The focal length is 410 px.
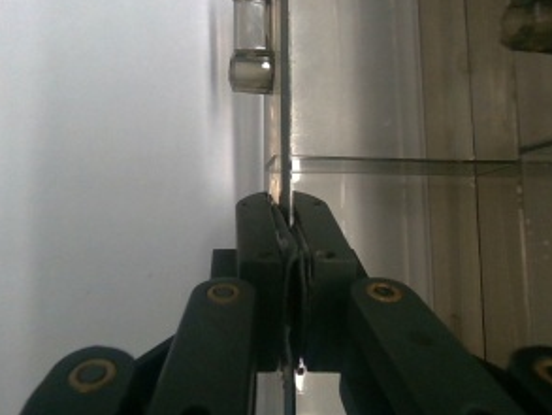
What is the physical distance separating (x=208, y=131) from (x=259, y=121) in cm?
1.6

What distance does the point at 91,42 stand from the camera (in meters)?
0.124

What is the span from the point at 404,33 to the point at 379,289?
0.100 m

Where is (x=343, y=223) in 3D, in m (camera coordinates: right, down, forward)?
(0.021, 0.005, 0.132)

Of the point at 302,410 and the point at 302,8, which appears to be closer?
the point at 302,410

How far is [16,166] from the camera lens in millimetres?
118

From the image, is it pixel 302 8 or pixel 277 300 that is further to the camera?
pixel 302 8

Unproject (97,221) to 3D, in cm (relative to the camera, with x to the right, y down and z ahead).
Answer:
(-5.5, 0.4, 12.1)

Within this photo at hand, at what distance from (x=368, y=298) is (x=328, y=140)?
73mm

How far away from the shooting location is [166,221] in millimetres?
124

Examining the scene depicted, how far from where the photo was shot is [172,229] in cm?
12.4

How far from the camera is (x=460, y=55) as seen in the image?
132mm

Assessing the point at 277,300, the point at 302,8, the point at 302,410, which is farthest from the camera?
the point at 302,8

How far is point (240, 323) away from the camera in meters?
0.061

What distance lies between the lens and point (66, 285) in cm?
11.9

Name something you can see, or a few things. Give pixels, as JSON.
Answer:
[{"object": "box", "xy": [285, 91]}]

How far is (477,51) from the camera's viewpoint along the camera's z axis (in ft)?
0.421

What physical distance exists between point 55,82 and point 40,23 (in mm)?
19
